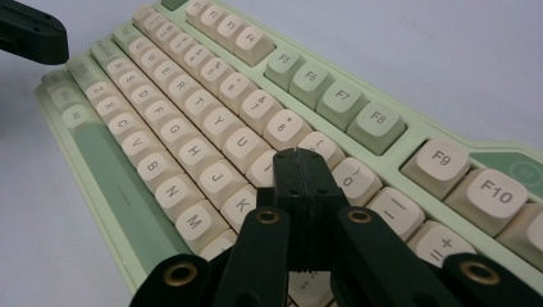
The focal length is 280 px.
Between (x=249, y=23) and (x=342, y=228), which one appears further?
(x=249, y=23)

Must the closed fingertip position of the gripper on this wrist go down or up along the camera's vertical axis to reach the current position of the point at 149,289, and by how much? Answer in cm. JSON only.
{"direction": "down", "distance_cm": 1.7}

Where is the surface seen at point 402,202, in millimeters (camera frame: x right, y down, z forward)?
(47, 17, 98)

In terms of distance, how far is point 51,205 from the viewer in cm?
16.7

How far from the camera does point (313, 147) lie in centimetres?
11.7

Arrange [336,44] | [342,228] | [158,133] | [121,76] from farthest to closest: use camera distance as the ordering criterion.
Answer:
1. [336,44]
2. [121,76]
3. [158,133]
4. [342,228]

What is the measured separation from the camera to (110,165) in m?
0.140

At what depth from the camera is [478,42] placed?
0.175 m

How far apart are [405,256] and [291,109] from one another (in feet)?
0.304

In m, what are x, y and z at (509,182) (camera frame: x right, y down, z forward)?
(0.079, 0.009, 0.091)

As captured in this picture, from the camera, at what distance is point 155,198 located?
0.127 m

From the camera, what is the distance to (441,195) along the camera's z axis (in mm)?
101

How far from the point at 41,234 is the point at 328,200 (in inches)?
6.79

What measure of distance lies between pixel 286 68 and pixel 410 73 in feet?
0.282

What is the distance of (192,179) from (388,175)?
3.40 inches

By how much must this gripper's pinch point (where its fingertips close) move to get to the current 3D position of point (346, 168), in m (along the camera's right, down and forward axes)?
(0.021, -0.003, -0.003)

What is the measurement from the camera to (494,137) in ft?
0.463

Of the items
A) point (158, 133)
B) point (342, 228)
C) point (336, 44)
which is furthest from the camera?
point (336, 44)

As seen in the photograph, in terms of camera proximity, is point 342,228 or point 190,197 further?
point 190,197

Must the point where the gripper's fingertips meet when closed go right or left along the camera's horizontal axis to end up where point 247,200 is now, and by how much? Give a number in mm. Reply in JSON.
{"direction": "left", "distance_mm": 18}

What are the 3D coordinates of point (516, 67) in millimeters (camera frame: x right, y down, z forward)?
(143, -51, 161)

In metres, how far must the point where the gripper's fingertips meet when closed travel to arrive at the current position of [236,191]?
0.026

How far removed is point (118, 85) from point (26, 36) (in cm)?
4.8

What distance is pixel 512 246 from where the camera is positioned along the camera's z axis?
8.9 centimetres

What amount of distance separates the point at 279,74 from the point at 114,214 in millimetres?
103

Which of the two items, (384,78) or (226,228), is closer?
(226,228)

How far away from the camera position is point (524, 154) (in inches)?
4.09
